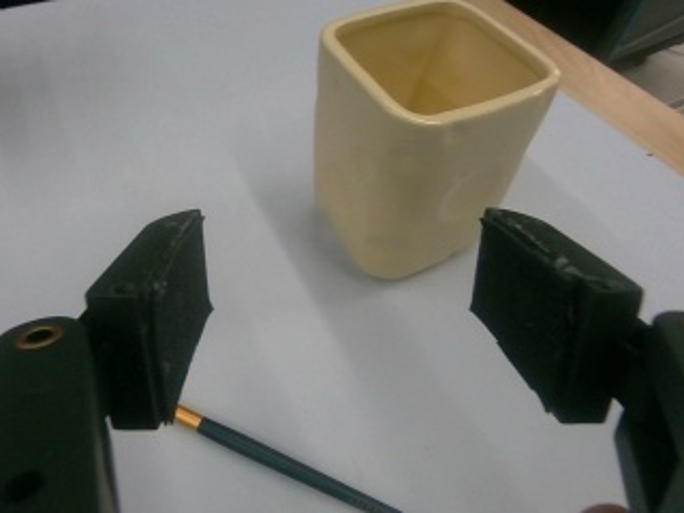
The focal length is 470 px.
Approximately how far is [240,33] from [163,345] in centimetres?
40.0

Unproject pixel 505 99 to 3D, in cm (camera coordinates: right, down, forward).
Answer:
(6.3, -6.1, 18.3)

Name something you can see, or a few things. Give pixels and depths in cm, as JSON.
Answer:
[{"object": "bare wooden strip", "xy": [667, 137], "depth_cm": 38.8}, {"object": "copper ferrule", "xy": [189, 417], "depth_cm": 20.3}, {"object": "cream square cup", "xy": [428, 137], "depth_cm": 17.6}]

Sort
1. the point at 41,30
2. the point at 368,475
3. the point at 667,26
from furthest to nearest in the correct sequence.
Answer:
the point at 667,26 > the point at 41,30 > the point at 368,475

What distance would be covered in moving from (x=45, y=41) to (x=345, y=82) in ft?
1.102

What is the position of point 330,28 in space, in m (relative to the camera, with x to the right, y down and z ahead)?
(-0.006, -0.101, 0.206)

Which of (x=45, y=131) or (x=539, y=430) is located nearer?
(x=539, y=430)

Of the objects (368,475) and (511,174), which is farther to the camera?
(511,174)

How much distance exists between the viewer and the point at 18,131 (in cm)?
31.3

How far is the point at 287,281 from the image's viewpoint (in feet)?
0.846

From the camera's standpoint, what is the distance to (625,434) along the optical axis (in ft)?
0.247

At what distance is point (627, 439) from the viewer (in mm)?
75

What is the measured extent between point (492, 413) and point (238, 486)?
120mm

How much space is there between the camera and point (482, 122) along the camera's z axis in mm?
181

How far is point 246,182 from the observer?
30.0cm

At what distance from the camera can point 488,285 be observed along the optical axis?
10.2cm

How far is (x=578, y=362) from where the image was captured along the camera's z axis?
8.0cm
